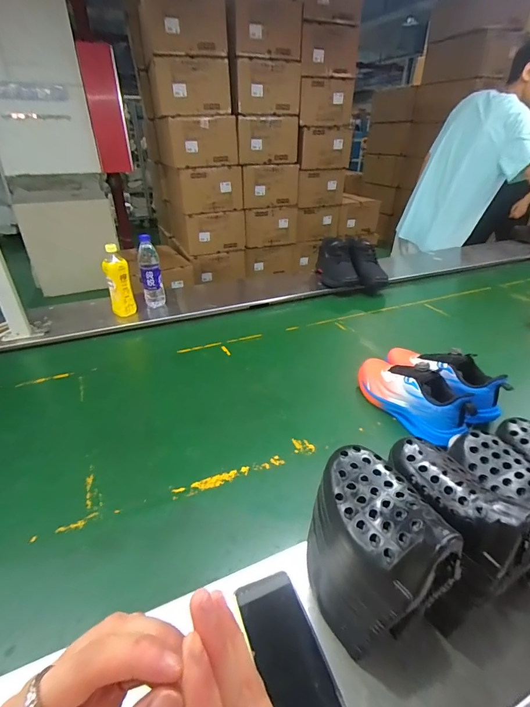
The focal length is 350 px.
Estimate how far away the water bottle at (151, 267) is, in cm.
116.7
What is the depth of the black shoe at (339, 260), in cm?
140.4
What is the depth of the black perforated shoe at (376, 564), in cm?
37.6
